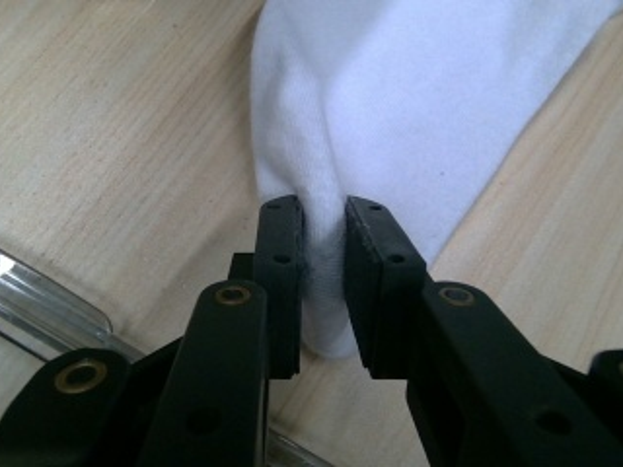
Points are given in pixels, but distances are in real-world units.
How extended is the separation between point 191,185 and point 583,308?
121mm

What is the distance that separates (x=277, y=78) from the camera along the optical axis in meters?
0.098

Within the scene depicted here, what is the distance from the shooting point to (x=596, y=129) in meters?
0.140

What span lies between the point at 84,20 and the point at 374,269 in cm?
10.5

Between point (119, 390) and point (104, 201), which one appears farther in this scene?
point (104, 201)

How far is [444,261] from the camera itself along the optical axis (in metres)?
0.119

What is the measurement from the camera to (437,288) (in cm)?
7.5

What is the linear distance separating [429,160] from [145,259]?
77 mm

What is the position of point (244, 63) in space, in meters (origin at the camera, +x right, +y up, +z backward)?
(-0.019, 0.049, -0.120)

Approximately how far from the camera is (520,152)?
134 mm

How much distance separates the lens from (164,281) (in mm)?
108

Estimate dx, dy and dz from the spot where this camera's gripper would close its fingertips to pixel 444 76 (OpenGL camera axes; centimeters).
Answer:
(3.0, 4.3, 0.0)

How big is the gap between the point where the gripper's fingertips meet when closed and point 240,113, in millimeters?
44

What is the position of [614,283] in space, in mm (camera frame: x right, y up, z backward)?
(93, -15, -134)

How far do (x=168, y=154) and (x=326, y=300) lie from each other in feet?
0.190

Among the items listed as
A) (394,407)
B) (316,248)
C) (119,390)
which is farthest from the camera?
(394,407)

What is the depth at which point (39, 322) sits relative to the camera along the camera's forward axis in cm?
10.0

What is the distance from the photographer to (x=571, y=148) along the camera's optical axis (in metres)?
0.137

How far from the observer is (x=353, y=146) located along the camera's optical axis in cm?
10.5

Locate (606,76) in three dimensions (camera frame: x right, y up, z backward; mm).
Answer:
(98, 52, -144)

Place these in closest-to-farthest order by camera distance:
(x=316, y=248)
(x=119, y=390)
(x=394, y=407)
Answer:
(x=119, y=390) → (x=316, y=248) → (x=394, y=407)

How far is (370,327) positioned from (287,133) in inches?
1.84

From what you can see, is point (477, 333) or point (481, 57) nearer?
point (477, 333)

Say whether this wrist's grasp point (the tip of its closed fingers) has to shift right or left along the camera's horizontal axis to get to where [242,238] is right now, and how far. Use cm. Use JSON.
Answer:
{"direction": "left", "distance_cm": 2.3}

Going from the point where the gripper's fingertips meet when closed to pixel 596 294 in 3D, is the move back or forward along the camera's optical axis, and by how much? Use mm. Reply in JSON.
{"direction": "forward", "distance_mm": 20}

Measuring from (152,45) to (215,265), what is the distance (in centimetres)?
6.4
